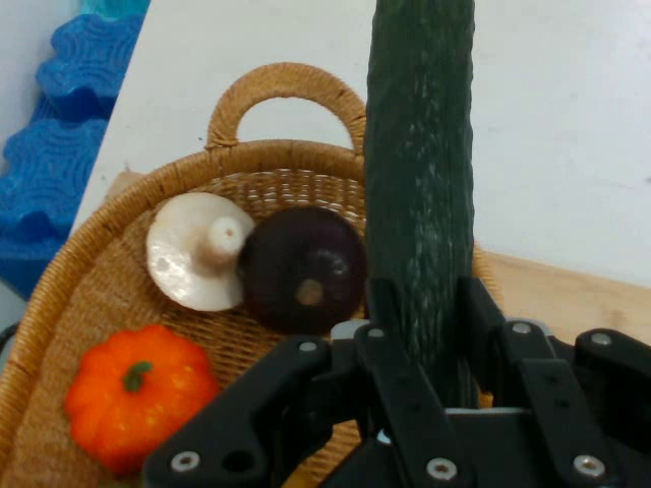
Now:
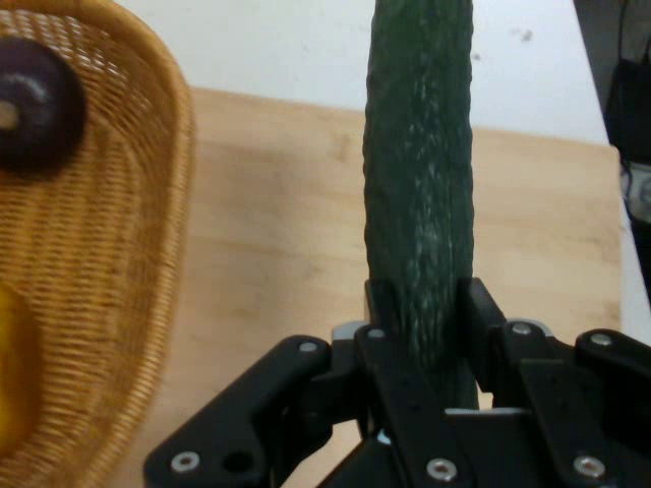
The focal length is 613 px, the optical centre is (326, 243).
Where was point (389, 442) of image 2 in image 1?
on the gripper
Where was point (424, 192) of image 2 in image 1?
moved
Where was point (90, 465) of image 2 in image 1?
out of view
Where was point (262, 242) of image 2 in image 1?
hidden
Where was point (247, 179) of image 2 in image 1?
hidden
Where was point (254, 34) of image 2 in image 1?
[501, 186]
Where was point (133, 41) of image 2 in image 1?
hidden
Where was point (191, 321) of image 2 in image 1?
out of view
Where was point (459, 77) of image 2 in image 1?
moved
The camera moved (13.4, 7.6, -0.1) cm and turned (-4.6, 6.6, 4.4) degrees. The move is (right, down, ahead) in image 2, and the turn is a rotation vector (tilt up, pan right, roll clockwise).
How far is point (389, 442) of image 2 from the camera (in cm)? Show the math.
Same point in image 1: it moves with the camera, so can't triangulate
Depth by eye ≈ 10.9 cm
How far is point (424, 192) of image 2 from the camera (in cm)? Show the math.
Same point in image 1: it moved, so can't triangulate
Depth by eye ≈ 19.2 cm
